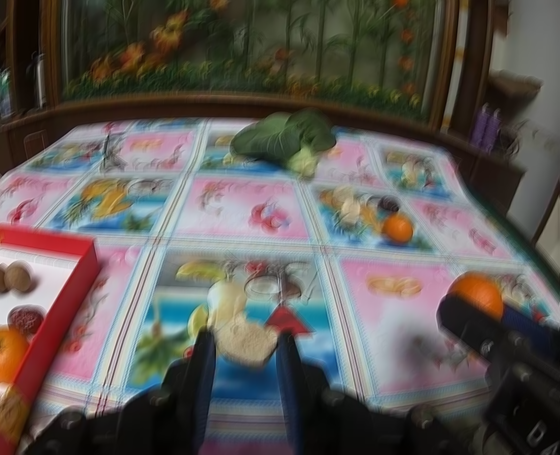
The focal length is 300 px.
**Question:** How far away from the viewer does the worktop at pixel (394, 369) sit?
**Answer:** ~0.159m

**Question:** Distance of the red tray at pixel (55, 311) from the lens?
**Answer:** ~0.129m

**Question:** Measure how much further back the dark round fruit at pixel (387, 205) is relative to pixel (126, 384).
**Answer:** ~0.205m

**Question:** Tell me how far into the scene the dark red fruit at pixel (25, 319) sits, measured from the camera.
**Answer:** ~0.122m

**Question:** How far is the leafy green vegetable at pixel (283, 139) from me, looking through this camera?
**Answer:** ~0.373m

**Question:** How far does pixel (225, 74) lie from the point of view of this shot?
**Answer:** ~1.106m

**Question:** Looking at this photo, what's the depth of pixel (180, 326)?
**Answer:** ~0.166m

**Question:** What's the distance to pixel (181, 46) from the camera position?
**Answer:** ~0.999m

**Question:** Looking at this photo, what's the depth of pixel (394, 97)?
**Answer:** ~1.181m

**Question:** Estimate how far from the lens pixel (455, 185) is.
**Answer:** ~0.469m

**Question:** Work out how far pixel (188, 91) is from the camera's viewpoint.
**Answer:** ~1.090m

